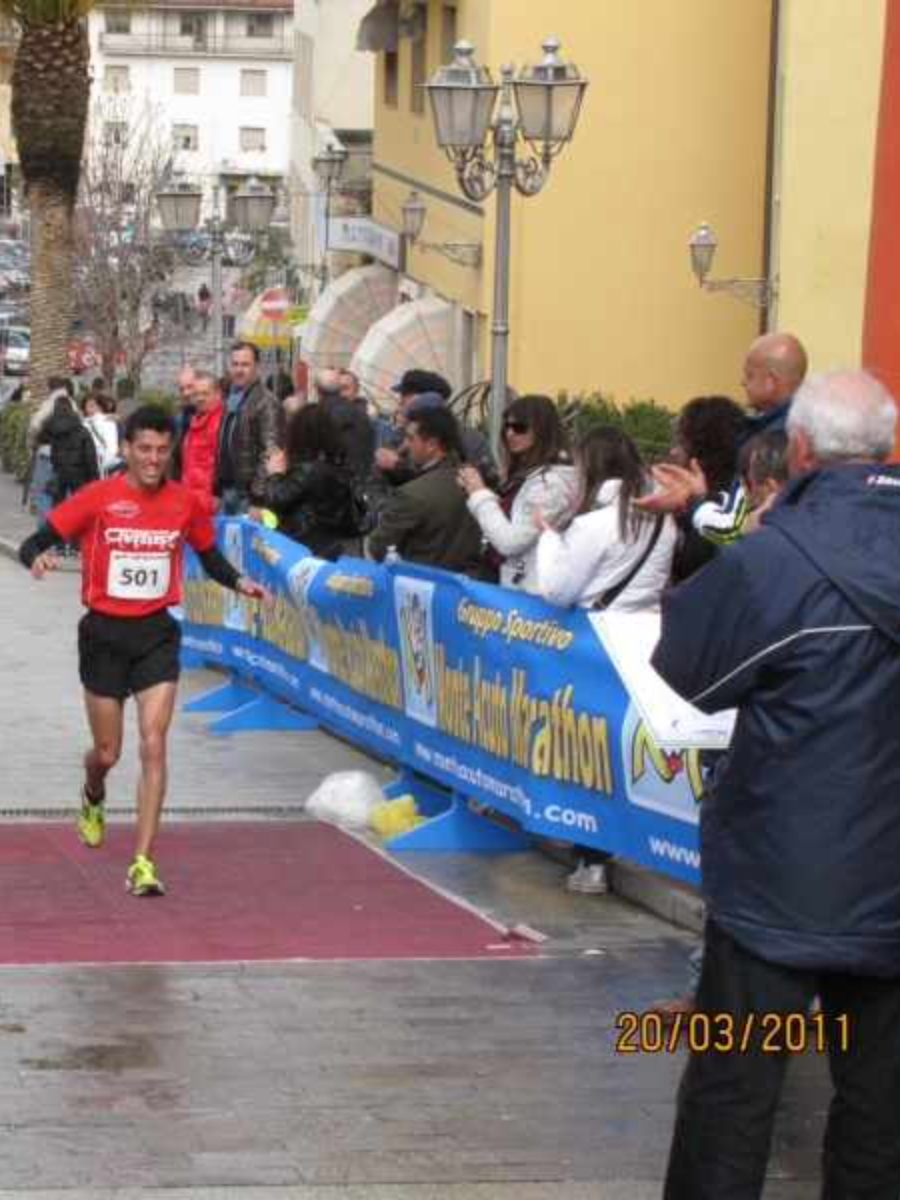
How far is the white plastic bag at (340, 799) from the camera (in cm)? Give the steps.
Endpoints: (306, 799), (385, 799)
Physical size ≈ 36.1 cm
Size in the image = 385 − 306 = 79 px
Focal length ≈ 2150 px
Depth = focal length × physical size / size in the image = 2150 × 36.1 / 79 = 982.5 cm
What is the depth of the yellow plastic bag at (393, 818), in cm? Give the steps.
Endpoints: (369, 825), (418, 806)
Physical size ≈ 23.6 cm
Size in the image = √((418 − 369)² + (825 − 806)²) = 53 px
Depth = focal length × physical size / size in the image = 2150 × 23.6 / 53 = 957.4 cm
